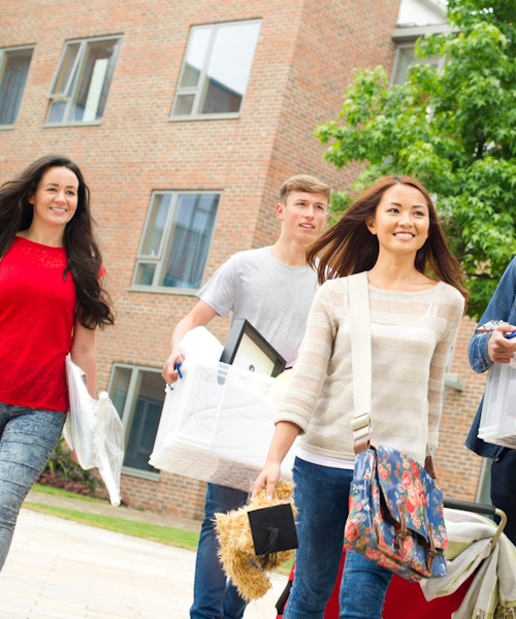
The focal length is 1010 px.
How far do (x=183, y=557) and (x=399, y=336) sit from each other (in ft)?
24.1

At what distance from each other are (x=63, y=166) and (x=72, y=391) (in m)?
1.17

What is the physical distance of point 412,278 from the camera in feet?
12.3

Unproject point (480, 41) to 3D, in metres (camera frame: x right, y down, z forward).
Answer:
(2.85, -3.43, 12.93)

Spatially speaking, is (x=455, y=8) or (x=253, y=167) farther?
(x=253, y=167)

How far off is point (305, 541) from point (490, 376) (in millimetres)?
1012

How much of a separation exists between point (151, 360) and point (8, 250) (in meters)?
13.4

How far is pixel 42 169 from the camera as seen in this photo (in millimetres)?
4945

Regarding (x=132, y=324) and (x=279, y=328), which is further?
(x=132, y=324)

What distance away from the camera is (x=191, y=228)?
1844 cm

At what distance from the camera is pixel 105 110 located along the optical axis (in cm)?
2042

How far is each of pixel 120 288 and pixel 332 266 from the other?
15.2 m

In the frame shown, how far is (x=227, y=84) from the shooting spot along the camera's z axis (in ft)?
61.9

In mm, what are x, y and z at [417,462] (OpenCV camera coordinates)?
(537, 516, 3395)

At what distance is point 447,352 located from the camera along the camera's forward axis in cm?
363

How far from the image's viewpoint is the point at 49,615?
5309mm

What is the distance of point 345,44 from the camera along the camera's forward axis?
750 inches

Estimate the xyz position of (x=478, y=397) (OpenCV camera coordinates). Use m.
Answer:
(3.74, 1.50, 17.11)

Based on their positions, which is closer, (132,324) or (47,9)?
(132,324)

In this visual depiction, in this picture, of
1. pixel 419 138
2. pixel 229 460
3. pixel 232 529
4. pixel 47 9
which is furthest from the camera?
pixel 47 9

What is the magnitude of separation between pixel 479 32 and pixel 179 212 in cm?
747

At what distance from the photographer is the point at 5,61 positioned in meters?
23.1

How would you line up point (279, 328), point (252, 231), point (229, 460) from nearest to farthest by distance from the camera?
point (229, 460), point (279, 328), point (252, 231)
